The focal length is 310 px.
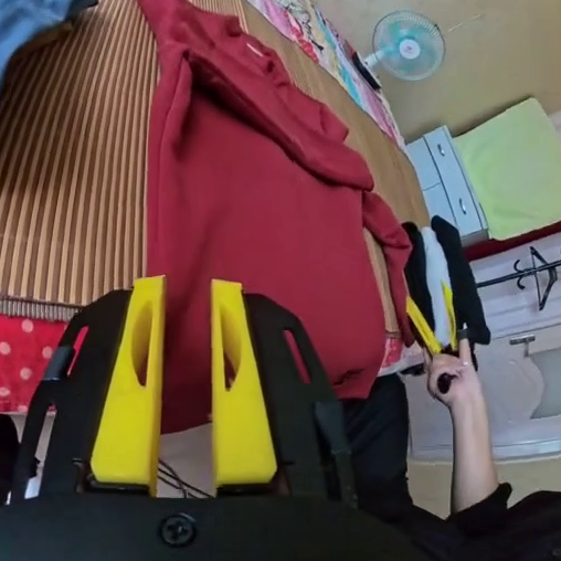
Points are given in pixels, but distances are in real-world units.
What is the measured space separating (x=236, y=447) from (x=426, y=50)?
6.322ft

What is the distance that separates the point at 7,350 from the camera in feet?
0.463

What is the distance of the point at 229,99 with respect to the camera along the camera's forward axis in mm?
367

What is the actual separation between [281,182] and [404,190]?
3.008 feet

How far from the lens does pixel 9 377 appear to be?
14.3 centimetres

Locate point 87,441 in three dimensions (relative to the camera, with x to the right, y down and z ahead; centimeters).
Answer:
(-4.2, 3.8, 5.6)

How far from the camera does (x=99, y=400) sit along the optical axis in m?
0.066

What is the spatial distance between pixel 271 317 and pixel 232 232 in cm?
23.6

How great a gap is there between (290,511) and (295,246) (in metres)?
0.381

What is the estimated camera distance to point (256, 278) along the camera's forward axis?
0.342 m

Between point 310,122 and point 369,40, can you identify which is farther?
point 369,40

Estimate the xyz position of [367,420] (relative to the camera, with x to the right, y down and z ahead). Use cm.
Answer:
(18.5, 27.2, 59.3)

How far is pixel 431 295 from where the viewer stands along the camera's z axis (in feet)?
2.957

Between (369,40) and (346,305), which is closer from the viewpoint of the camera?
(346,305)

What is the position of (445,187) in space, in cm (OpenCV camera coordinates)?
(132.7, -70.7, 229.0)

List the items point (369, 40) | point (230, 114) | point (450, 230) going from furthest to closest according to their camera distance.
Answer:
point (369, 40), point (450, 230), point (230, 114)

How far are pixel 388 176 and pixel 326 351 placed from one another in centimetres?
82.1

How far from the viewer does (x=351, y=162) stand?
0.628 metres

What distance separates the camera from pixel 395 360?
2.249 feet

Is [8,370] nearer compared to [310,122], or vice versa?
[8,370]

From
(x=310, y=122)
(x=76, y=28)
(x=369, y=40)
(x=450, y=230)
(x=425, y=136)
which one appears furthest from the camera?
(x=425, y=136)

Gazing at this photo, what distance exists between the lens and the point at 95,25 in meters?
0.251

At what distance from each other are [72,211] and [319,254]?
34.9 centimetres
